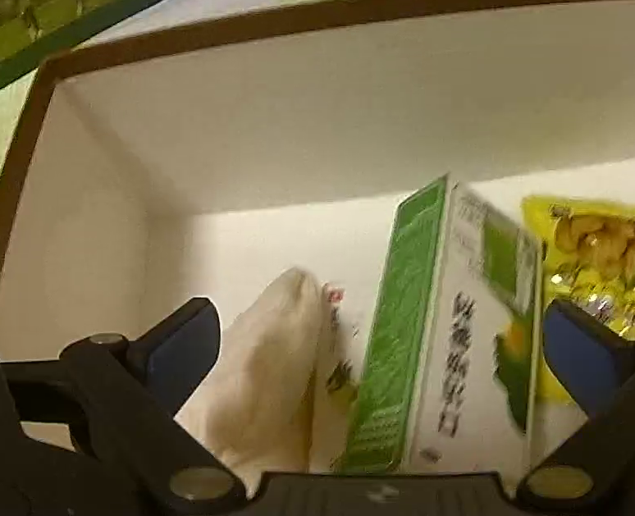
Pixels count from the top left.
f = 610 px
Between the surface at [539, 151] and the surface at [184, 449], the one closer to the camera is the surface at [184, 449].
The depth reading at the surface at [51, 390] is 9.2 centimetres.
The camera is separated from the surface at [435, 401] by 18.2 centimetres.
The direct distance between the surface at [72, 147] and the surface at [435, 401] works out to 16.7 centimetres.
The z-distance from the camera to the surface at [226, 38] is 21.0 centimetres.
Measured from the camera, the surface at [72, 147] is 23.2 centimetres away.
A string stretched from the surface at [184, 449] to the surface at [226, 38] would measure 17.1 centimetres.
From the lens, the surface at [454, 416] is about 18.4 centimetres away.
